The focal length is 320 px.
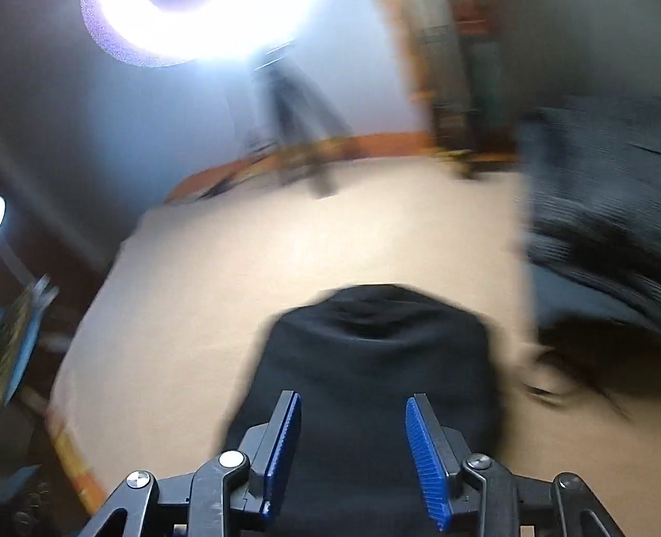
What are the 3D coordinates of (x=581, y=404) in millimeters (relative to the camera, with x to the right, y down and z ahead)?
(168, 84, 149)

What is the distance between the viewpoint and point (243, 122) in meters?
0.50

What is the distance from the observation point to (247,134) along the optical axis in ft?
1.73

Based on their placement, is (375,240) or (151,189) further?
(151,189)

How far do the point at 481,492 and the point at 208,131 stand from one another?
2.093 feet

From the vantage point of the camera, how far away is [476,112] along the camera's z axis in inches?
11.36

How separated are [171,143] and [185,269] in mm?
345

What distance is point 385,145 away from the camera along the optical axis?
1.364 ft

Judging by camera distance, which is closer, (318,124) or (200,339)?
(200,339)

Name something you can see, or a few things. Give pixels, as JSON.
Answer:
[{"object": "pants", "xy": [371, 349]}]

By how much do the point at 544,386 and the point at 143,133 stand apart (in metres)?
0.79

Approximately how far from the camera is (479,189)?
303mm

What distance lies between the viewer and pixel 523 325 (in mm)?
204

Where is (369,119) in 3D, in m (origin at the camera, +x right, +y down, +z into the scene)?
(0.054, -0.219, 0.427)

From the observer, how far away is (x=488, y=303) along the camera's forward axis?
22.7 cm

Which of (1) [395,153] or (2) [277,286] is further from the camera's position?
(1) [395,153]

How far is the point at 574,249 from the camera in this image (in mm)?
165

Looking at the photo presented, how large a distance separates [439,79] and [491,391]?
1.020ft
